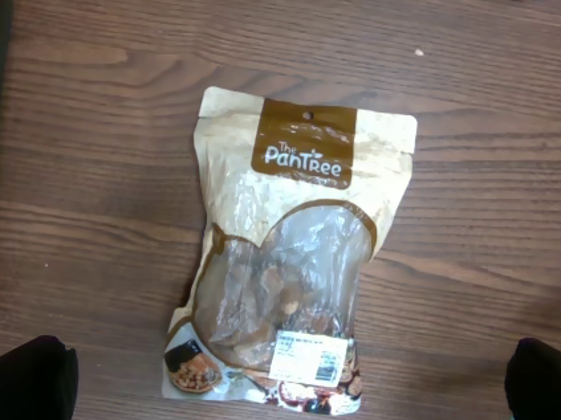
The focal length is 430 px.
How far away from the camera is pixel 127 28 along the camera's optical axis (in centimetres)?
31.9

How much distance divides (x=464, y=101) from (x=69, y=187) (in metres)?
0.309

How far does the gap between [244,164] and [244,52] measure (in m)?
0.094

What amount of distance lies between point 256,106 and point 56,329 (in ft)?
0.733

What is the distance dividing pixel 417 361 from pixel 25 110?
1.157ft

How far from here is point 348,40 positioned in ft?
1.081

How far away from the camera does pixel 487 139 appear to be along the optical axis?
33.7cm

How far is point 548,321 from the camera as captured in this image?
0.343 metres

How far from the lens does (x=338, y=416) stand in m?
0.335

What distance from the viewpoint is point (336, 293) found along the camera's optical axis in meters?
0.299

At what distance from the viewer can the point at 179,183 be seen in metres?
0.323

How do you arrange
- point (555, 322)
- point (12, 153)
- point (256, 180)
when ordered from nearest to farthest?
point (256, 180) → point (12, 153) → point (555, 322)

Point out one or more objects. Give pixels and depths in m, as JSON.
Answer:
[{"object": "pouch", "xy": [283, 282], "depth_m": 0.296}, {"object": "white label", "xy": [311, 359], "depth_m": 0.295}]

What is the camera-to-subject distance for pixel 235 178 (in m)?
0.292

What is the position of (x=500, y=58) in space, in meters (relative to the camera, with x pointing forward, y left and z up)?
(0.337, -0.173, 0.119)

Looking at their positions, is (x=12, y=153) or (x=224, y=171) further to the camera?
(x=12, y=153)

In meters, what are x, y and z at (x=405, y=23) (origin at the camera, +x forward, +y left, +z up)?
(0.332, -0.096, 0.145)

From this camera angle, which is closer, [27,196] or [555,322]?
[27,196]
